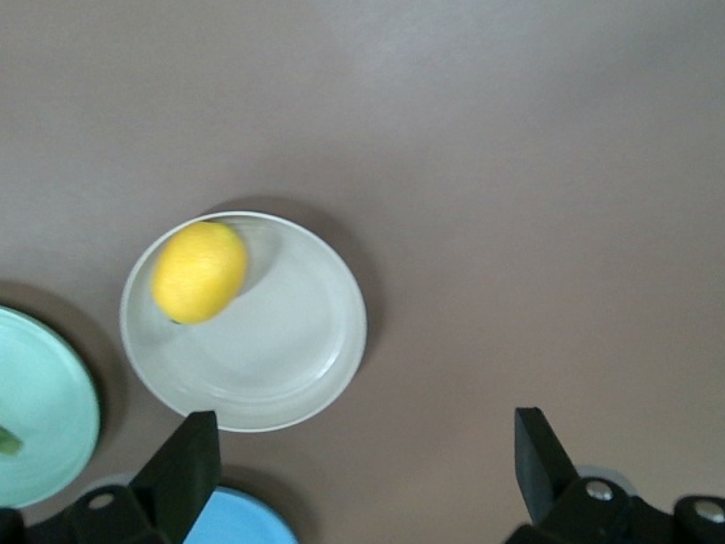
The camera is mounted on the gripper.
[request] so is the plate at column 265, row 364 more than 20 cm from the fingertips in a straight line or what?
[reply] yes
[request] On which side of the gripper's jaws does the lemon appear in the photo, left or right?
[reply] left
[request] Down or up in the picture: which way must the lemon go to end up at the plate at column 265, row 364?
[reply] down
